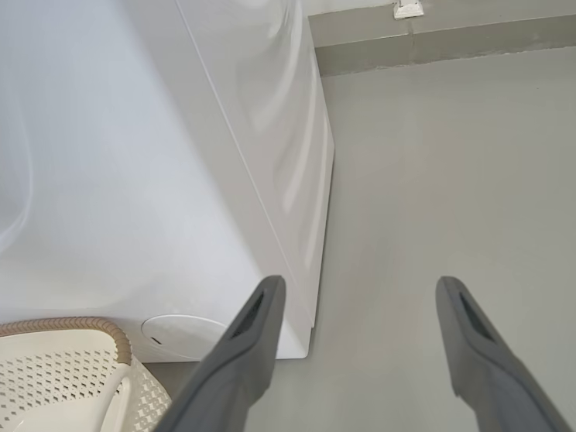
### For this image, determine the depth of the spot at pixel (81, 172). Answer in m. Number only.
0.270

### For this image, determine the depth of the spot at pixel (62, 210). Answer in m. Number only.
0.298

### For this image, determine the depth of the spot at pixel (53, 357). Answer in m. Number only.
0.446

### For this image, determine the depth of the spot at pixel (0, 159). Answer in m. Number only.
0.296

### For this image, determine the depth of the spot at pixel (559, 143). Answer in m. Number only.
0.618

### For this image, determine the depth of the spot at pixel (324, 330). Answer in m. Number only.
0.481

